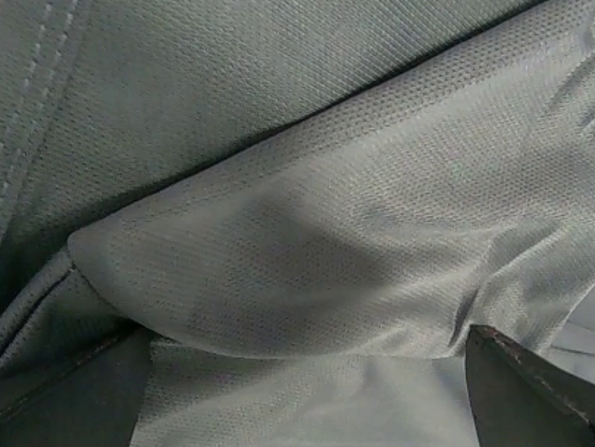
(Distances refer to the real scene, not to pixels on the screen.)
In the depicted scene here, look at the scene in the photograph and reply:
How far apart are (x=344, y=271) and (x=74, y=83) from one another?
84 mm

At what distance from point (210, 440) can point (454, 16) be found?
0.469 ft

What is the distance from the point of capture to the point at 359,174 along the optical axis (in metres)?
0.144

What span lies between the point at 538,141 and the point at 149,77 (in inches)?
4.41

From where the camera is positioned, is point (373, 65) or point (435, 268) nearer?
point (373, 65)

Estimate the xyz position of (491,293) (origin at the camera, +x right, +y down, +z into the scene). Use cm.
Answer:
(6.9, 2.5, 20.1)

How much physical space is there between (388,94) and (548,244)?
92 millimetres

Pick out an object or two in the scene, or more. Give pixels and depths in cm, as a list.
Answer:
- shirt (363,238): 15.6 cm

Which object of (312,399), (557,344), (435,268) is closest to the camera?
(435,268)

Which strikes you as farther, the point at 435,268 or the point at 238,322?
the point at 435,268

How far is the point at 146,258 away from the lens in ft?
0.432

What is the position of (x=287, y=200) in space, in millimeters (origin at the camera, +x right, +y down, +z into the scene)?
(-2, -5, 140)

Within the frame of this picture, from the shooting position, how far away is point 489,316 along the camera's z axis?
8.14 inches

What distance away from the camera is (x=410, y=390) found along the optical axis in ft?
0.757

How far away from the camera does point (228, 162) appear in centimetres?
13.0

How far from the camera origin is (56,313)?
0.129m

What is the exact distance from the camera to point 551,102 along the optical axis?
16.1cm

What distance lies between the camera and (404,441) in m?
0.259
